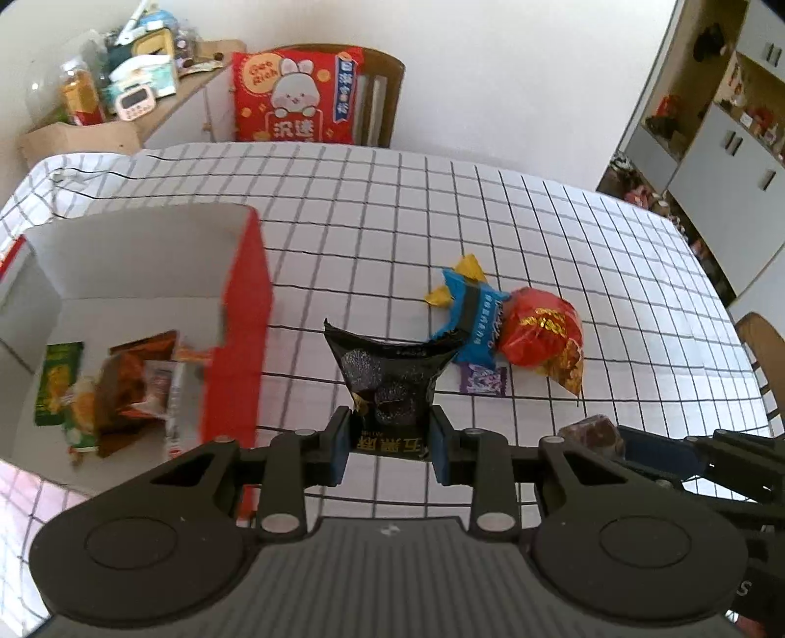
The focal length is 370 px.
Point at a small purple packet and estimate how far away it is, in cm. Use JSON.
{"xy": [478, 380], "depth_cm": 30.1}
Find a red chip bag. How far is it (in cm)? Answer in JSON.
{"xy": [290, 96], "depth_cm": 80.6}
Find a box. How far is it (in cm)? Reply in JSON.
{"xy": [104, 280], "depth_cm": 28.8}
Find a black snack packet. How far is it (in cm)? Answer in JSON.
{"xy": [391, 380], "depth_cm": 13.4}
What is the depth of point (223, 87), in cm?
72.8
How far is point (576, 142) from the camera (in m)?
1.043
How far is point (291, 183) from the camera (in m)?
0.439
